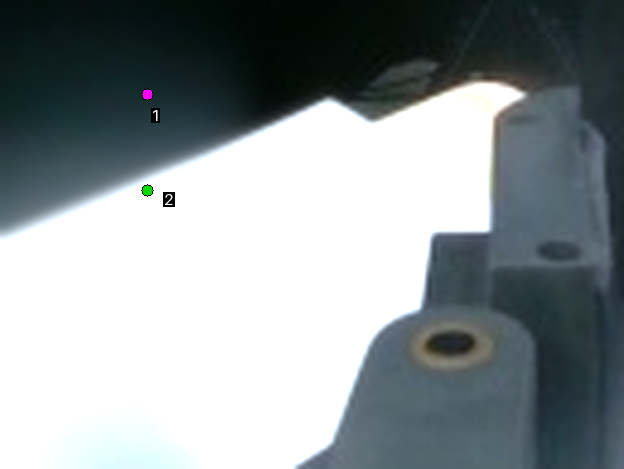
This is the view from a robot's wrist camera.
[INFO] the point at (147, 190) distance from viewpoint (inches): 20
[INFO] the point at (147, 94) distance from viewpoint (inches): 33
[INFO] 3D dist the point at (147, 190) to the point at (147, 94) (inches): 13
